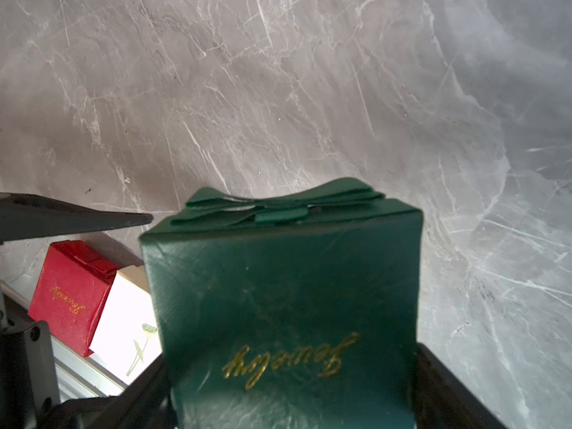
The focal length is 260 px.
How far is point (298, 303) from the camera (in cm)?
8.0
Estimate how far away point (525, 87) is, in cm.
21.2
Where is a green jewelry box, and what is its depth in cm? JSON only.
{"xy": [283, 280], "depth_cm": 7.8}
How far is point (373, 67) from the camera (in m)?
0.233
